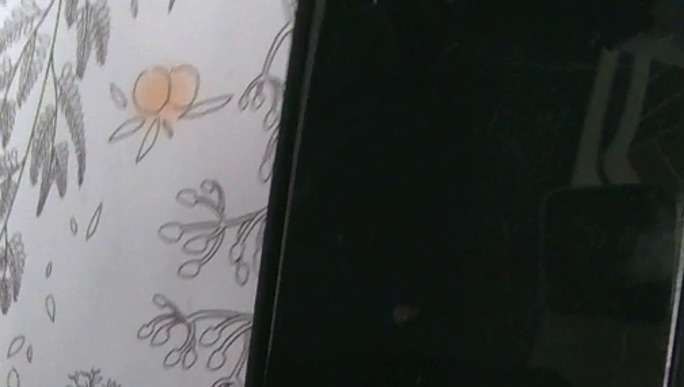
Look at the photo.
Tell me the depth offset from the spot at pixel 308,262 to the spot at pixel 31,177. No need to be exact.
3 centimetres

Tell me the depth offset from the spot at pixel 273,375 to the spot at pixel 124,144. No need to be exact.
2 centimetres

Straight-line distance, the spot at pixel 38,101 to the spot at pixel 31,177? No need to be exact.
2 centimetres

